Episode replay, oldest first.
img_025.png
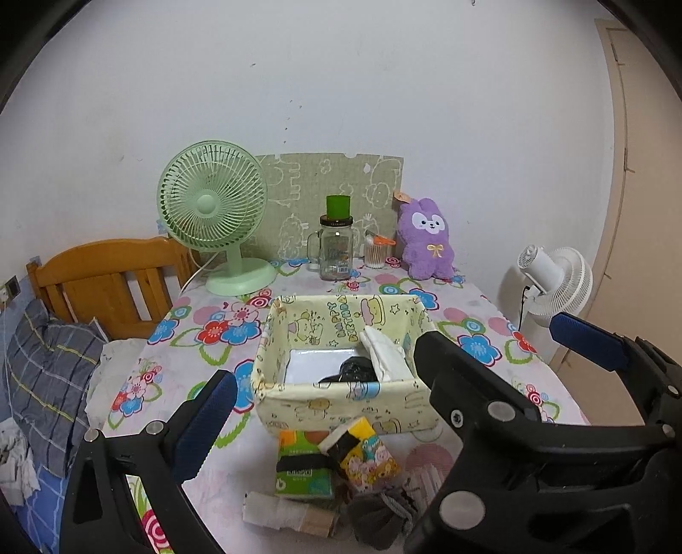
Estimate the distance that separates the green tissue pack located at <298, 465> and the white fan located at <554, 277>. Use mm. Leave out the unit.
844
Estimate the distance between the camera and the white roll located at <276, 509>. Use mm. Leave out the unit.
176
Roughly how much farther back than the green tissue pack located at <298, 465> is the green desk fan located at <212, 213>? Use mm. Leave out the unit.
191
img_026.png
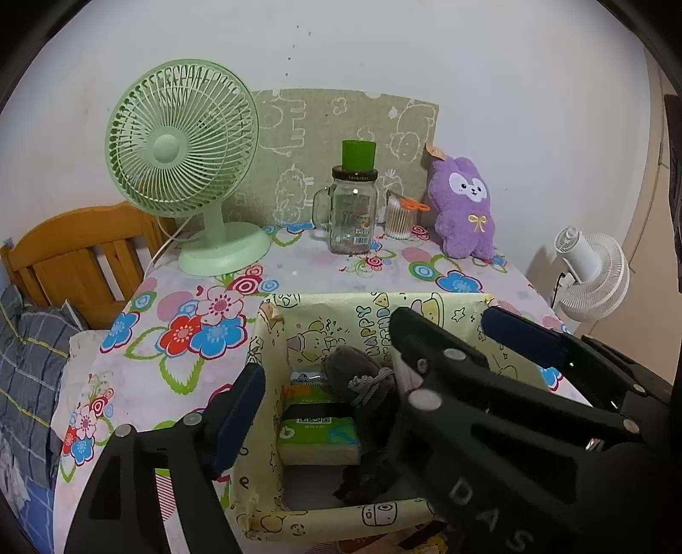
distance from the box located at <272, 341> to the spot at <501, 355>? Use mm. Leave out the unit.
179
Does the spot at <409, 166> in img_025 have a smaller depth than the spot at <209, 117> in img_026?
no
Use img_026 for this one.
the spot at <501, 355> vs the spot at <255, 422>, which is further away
spot at <501, 355>
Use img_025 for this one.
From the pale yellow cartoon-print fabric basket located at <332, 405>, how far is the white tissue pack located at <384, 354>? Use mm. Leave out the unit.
101
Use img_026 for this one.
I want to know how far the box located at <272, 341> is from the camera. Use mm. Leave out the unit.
183
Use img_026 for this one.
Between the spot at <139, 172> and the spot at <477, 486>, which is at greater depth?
spot at <139, 172>
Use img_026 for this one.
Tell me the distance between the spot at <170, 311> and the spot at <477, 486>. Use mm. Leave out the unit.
379
